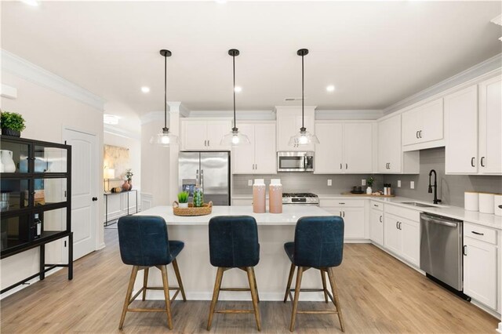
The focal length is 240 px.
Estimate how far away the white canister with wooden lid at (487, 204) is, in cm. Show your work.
Opposite edges: (486, 193), (486, 213)
Physical size ≈ 22.6 cm
Size in pixels = 213 - 193 = 20 px
Depth = focal length × physical size / size in pixels = 240 × 22.6 / 20 = 271.2 cm
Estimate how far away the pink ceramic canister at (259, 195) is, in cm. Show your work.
Opposite edges: (259, 178), (259, 213)
Physical size ≈ 37.6 cm
Size in pixels = 213 - 178 = 35 px
Depth = focal length × physical size / size in pixels = 240 × 37.6 / 35 = 257.8 cm
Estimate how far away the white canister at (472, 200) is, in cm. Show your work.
Opposite edges: (471, 191), (471, 211)
Physical size ≈ 23.4 cm
Size in pixels = 211 - 191 = 20 px
Depth = focal length × physical size / size in pixels = 240 × 23.4 / 20 = 280.8 cm
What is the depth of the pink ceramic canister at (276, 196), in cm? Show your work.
Opposite edges: (275, 178), (275, 213)
Physical size ≈ 37.7 cm
Size in pixels = 213 - 178 = 35 px
Depth = focal length × physical size / size in pixels = 240 × 37.7 / 35 = 258.5 cm
